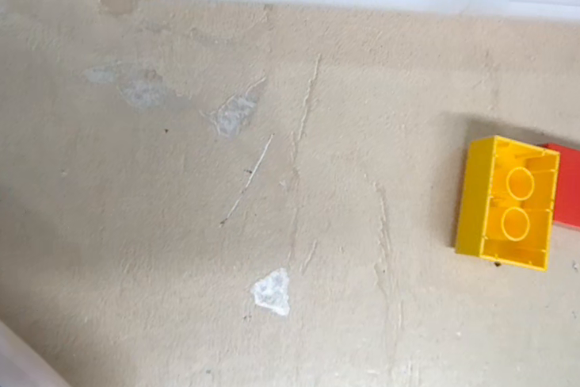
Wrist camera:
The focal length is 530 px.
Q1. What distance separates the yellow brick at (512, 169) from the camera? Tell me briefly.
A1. 22.6 centimetres.

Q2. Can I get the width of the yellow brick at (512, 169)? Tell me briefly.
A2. Just about 3.7 centimetres.

